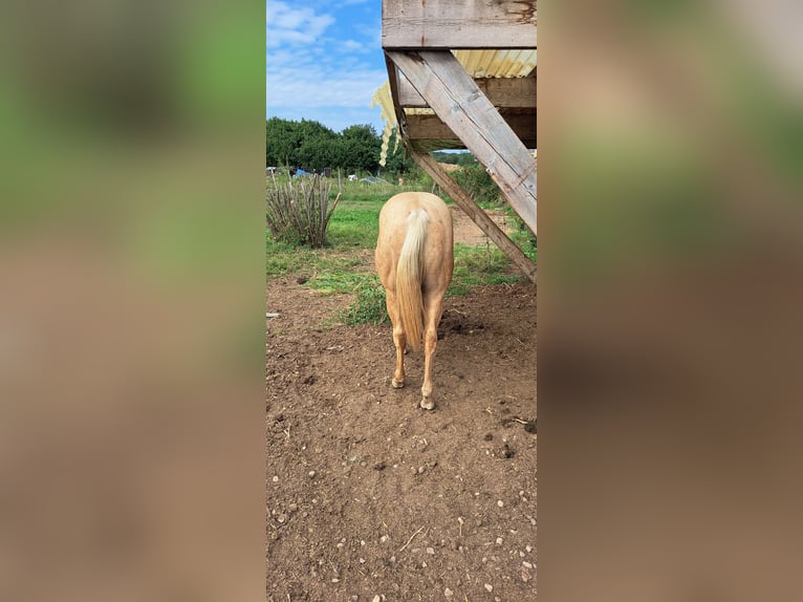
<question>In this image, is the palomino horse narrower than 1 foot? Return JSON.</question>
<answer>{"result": false}</answer>
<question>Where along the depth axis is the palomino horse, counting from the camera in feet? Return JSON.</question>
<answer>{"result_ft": 10.4}</answer>
